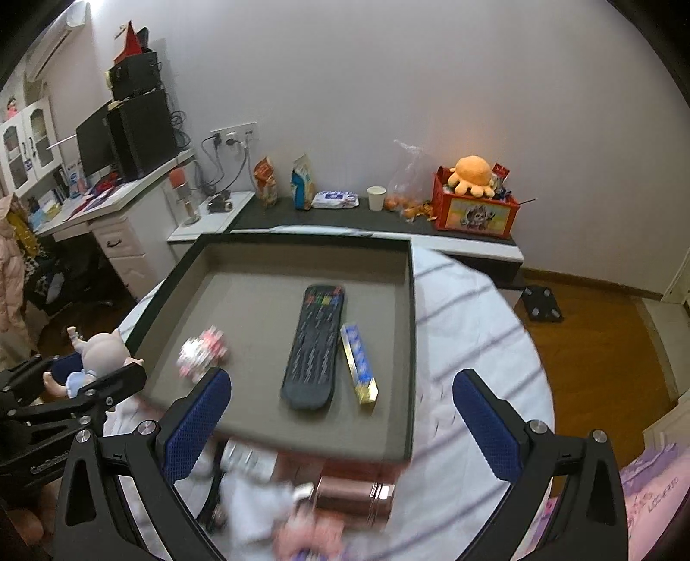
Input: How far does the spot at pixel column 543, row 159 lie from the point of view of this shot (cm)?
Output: It's about 81.2 centimeters away.
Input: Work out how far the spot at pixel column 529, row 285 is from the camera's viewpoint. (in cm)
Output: The spot at pixel column 529, row 285 sits about 124.4 centimeters away.
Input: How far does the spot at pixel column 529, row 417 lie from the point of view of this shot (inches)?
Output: I'd say 7.5 inches.
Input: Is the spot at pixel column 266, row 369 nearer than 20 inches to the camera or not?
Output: yes
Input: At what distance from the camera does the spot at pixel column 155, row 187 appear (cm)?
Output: 84.6 centimeters from the camera.
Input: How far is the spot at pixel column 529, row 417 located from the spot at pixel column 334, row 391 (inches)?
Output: 7.7 inches
